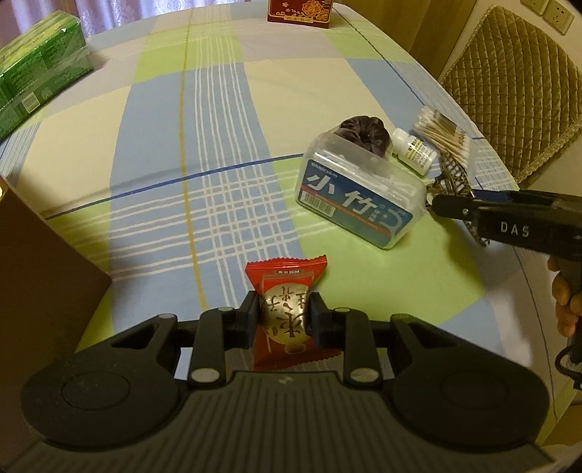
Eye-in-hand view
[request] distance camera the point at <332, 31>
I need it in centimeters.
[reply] 37cm
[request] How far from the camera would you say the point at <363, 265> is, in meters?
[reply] 0.19m
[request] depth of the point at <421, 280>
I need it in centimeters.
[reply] 19cm
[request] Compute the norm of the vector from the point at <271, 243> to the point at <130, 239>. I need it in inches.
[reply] 4in
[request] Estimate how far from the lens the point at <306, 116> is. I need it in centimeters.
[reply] 26cm
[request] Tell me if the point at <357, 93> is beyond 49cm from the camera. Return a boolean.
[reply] False
